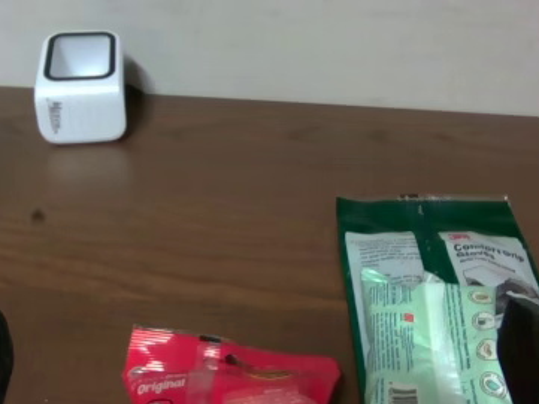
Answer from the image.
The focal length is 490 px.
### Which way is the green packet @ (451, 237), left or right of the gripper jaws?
For the green packet @ (451, 237), it's right.

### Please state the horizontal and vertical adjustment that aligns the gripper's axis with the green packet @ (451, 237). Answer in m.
Shift 0.150 m right and 0.122 m down.

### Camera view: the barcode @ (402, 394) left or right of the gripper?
I'm going with right.

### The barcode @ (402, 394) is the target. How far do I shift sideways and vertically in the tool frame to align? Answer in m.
Move the gripper 0.076 m right and 0.127 m down.

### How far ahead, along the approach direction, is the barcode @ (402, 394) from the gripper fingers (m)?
0.099 m from the fingertips.

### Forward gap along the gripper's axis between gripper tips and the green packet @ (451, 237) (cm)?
Something like 23.3 cm.

